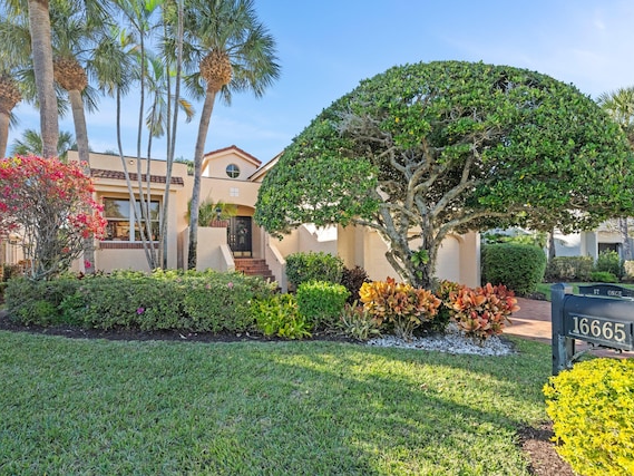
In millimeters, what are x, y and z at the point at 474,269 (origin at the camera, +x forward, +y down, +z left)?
(13770, 1177, -5897)

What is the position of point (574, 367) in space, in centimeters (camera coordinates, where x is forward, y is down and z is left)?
(301, 106, -210)

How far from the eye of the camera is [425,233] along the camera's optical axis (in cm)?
815

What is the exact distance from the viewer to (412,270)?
8.08 meters

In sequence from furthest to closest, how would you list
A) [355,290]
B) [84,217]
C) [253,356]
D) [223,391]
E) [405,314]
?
[355,290] > [84,217] > [405,314] > [253,356] > [223,391]

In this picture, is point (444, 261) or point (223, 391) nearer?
point (223, 391)

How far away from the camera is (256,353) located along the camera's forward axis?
575cm

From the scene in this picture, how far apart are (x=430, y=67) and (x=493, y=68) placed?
1.19m

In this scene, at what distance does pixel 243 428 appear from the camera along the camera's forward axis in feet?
11.5

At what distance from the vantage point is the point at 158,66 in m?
12.5

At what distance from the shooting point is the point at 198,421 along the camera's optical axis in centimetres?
358

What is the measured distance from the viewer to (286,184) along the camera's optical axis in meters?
7.14

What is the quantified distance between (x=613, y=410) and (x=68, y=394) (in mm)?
5177

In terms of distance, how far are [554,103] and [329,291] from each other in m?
5.31

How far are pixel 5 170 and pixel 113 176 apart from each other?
6508 mm

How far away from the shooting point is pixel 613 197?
6.20 meters

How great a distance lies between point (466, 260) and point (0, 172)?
14221 mm

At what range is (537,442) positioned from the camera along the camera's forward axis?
3418 mm

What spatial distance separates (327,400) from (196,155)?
11208 millimetres

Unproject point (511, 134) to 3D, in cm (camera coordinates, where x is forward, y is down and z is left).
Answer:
(642, -181, -340)

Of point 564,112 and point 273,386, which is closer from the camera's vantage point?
point 273,386

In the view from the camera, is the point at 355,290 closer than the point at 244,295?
No

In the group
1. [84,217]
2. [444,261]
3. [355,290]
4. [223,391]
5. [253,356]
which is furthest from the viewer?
[444,261]
